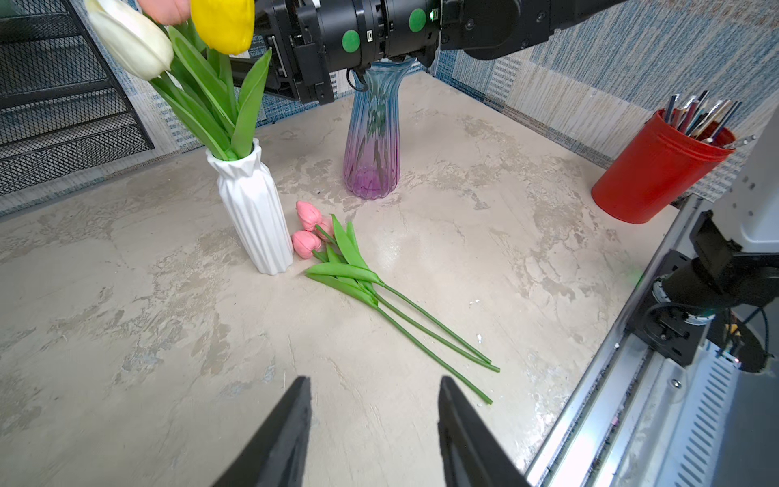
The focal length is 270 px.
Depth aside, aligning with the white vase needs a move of 13.4 cm left and 0.3 cm up.
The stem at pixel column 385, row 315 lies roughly 27.7 cm from the fingertips.
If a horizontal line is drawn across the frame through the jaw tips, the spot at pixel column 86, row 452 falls below it.
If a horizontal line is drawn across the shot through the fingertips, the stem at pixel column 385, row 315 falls above it.
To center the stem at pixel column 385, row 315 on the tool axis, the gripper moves 1.1 cm right and 16.7 cm down.
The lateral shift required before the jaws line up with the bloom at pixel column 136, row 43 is 14.2 cm left.
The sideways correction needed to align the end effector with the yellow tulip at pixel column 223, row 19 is 8.6 cm left.
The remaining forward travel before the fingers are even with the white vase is 21.1 cm.
